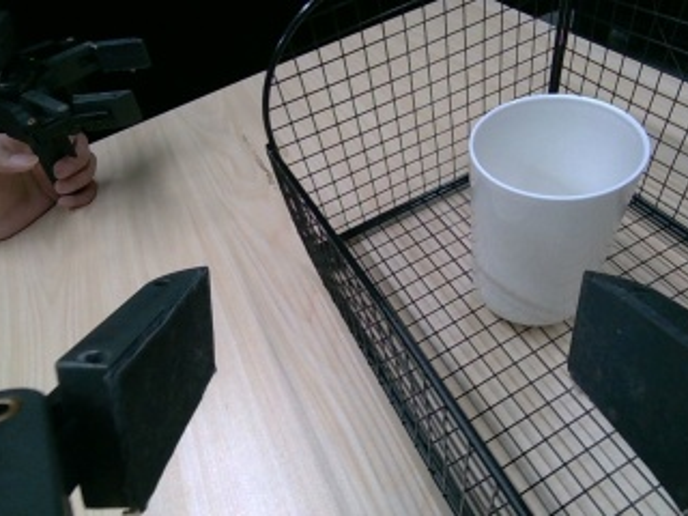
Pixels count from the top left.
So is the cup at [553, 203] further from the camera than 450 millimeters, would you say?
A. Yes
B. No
B
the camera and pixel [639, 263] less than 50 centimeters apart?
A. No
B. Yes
B
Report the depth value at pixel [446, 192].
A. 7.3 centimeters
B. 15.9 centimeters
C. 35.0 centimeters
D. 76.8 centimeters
C
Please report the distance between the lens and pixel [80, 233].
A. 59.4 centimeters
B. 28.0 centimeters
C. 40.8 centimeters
C
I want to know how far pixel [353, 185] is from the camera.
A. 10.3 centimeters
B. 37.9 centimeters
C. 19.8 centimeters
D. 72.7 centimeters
B
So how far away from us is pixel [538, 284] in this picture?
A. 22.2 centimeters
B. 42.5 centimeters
A
